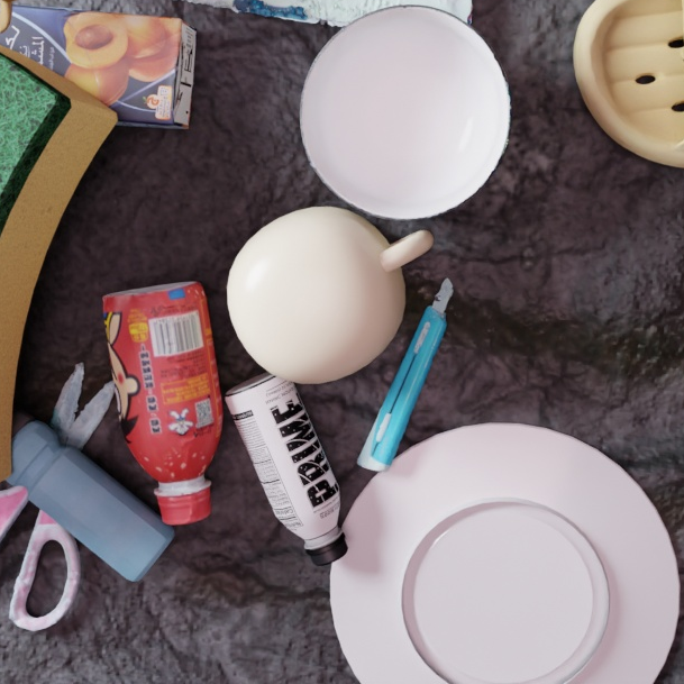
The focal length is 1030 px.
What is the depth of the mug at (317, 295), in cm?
56.7
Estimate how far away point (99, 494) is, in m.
0.590
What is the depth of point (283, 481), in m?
0.588
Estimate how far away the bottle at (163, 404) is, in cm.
60.1
